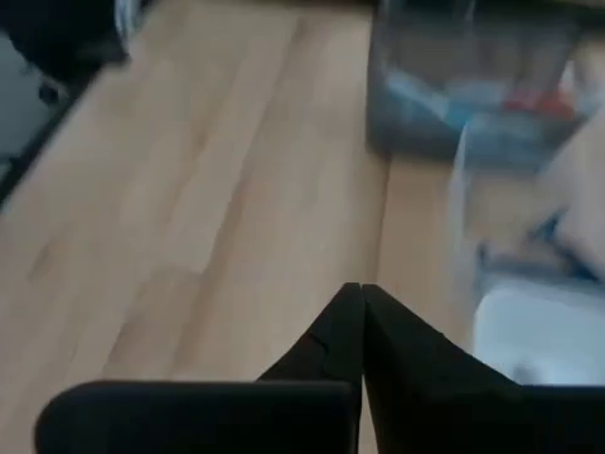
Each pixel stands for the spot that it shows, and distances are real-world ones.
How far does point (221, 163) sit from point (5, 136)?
21.4 centimetres

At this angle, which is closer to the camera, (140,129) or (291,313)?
(291,313)

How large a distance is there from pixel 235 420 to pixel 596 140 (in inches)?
19.80

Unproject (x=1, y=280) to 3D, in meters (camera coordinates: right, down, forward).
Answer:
(-0.235, 0.042, 0.334)

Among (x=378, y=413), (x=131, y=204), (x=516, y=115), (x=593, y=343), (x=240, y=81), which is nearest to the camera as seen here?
(x=378, y=413)

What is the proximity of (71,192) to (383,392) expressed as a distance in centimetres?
38.4

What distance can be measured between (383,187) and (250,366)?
0.648ft

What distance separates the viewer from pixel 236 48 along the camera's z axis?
19.66 inches

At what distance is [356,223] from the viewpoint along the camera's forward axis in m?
0.36

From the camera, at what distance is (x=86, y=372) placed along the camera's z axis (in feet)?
0.96

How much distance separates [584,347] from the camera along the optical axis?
25.6 centimetres

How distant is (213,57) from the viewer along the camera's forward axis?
19.29 inches

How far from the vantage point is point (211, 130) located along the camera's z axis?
1.390 feet

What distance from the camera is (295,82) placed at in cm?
46.5

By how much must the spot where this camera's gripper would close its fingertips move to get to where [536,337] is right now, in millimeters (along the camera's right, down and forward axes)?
(141, 56, 158)

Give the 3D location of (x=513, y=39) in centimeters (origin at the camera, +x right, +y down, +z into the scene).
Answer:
(23.2, -20.6, 43.3)

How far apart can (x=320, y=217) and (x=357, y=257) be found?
0.05 m

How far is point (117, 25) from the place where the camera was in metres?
0.52

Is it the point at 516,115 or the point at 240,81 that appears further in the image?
the point at 240,81

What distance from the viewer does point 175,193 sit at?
1.243 ft

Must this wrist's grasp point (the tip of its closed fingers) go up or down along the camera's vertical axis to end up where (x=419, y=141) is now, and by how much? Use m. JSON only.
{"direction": "up", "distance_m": 0.098}

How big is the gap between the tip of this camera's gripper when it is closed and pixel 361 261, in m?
0.23

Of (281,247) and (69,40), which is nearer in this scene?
(281,247)

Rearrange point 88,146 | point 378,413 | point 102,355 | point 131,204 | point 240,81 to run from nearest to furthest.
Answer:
1. point 378,413
2. point 102,355
3. point 131,204
4. point 88,146
5. point 240,81

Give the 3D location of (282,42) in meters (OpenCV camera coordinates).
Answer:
(-0.023, -0.228, 0.507)

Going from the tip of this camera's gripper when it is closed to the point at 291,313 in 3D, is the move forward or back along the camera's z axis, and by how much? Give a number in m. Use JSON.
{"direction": "forward", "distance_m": 0.206}

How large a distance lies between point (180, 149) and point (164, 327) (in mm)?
181
